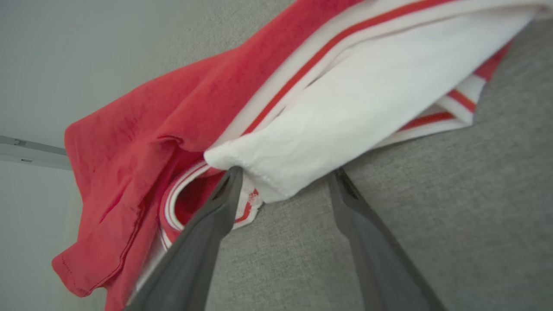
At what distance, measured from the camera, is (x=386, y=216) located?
0.093 metres

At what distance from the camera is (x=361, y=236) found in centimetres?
7.1

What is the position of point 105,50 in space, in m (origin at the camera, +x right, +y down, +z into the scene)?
(-0.524, -0.322, 0.638)

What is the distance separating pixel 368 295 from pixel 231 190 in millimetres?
60

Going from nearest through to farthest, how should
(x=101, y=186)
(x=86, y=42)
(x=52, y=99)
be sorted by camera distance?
(x=101, y=186)
(x=86, y=42)
(x=52, y=99)

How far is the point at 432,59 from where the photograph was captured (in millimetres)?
74

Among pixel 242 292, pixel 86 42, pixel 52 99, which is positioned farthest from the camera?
pixel 52 99

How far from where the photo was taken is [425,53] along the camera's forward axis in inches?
2.96

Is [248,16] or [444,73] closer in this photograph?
[444,73]

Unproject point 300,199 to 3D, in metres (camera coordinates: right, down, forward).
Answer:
(0.013, 0.024, 0.116)

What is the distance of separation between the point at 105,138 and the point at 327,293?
9.39 inches

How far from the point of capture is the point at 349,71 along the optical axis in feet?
0.290

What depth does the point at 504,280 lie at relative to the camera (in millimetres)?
70

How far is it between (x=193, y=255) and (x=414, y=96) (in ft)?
0.300

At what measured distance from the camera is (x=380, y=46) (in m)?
0.085

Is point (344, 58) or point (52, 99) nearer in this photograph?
point (344, 58)

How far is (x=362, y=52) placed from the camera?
89mm

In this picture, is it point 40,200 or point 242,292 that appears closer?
point 242,292

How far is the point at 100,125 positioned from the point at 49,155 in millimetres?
1069

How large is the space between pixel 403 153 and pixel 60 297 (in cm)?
57.7

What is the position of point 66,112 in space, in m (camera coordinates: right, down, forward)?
(-0.806, -0.163, 0.794)

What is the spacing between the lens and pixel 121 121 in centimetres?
18.9

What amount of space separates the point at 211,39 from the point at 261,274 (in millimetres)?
208
